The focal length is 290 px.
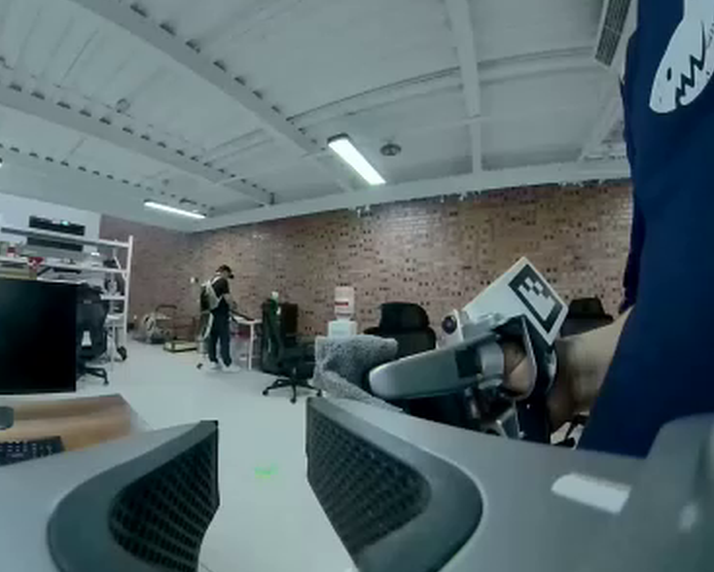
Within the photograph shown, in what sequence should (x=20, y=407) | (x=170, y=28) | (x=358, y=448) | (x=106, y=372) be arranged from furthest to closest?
(x=106, y=372) > (x=170, y=28) > (x=20, y=407) > (x=358, y=448)

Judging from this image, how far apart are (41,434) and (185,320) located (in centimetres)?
524.1

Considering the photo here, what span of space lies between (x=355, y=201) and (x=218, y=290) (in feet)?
7.831

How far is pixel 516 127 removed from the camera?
2.892m

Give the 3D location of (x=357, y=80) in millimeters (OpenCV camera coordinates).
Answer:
(95, -1724, 2220)

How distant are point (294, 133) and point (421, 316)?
2.191 metres

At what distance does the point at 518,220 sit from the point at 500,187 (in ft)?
1.489

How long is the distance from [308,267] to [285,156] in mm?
1753

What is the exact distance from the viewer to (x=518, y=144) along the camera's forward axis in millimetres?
3240

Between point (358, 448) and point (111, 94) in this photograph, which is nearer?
point (358, 448)

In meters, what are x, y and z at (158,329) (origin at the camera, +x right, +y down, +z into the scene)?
(-3.810, 0.946, 4.842)

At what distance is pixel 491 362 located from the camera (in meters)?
0.218

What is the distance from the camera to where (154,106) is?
2029mm

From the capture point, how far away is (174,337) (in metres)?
5.021

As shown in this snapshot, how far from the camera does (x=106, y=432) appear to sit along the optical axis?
60.6 centimetres

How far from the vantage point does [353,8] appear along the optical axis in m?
1.477

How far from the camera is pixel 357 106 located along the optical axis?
8.101 ft

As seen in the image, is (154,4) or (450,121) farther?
(450,121)

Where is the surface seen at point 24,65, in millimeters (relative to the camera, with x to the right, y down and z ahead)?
(-2471, -1812, 947)

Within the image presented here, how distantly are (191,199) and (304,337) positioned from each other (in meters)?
3.222

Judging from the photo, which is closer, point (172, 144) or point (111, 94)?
point (111, 94)

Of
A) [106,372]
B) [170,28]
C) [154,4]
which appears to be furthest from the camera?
[106,372]

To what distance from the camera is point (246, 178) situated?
3.891 m
